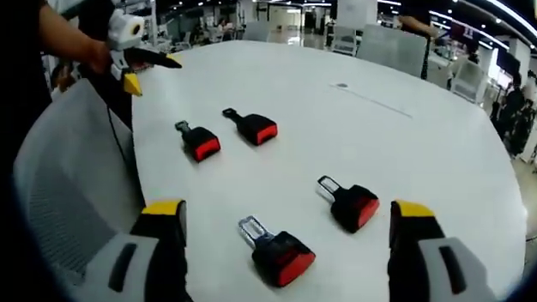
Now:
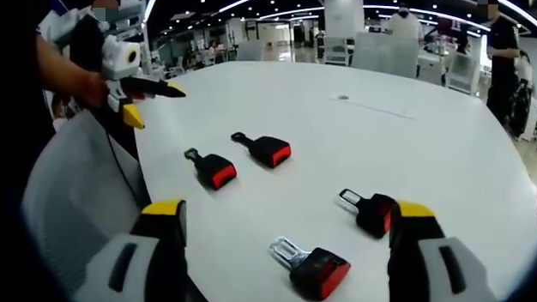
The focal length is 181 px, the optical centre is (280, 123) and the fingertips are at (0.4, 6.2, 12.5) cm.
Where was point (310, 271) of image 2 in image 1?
[272, 255]
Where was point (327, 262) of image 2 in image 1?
[290, 248]
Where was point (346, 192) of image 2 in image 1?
[325, 179]
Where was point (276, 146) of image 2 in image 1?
[263, 124]
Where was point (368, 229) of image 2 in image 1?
[341, 220]
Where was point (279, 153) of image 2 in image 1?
[264, 131]
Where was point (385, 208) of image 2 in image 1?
[363, 201]
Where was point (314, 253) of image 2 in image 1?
[279, 236]
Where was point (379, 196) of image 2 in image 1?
[358, 187]
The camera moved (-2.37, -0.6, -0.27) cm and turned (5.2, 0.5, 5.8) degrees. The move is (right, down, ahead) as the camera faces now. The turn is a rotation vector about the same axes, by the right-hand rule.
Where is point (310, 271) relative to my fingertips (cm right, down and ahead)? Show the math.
In image 1: (272, 255)
Lens distortion: too large to triangulate
Depth ≈ 12.6 cm
Right of the camera ≈ 2.8 cm
Down from the camera ≈ 13.9 cm
Offset = (right, down, depth) - fingertips = (2.8, 13.9, 12.6) - (0.4, 6.2, 12.5) = (2.4, 7.7, 0.1) cm
Between the fingers? no
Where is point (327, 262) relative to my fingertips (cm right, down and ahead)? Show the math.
In image 1: (290, 248)
Lens distortion: too large to triangulate
Depth ≈ 13.1 cm
Right of the camera ≈ 4.5 cm
Down from the camera ≈ 13.3 cm
Offset = (right, down, depth) - fingertips = (4.5, 13.3, 13.1) - (0.4, 6.2, 12.5) = (4.1, 7.1, 0.6) cm
Between the fingers? no
